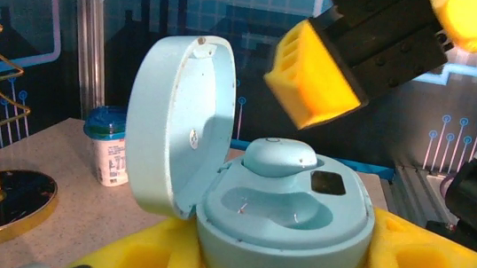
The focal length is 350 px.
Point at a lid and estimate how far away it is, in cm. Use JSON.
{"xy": [180, 116], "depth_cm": 8.1}
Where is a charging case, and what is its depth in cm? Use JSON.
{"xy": [285, 214], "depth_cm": 7.8}
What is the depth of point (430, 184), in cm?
70.4
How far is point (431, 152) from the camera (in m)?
0.753
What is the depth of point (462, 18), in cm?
11.5
